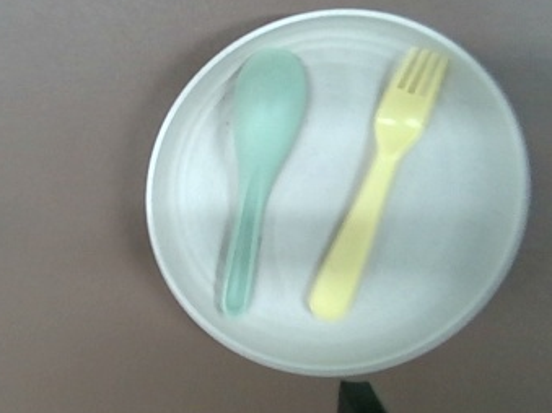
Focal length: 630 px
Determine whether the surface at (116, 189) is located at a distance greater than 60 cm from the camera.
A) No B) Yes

A) No

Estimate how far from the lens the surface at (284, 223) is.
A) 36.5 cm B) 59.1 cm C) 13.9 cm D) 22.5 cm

A) 36.5 cm

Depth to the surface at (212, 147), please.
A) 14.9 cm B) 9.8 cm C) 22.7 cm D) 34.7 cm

D) 34.7 cm

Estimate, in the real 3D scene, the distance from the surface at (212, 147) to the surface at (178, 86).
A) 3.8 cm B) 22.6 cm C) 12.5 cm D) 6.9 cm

A) 3.8 cm

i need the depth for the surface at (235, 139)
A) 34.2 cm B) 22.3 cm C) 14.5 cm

A) 34.2 cm

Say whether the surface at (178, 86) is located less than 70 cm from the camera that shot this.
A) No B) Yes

B) Yes

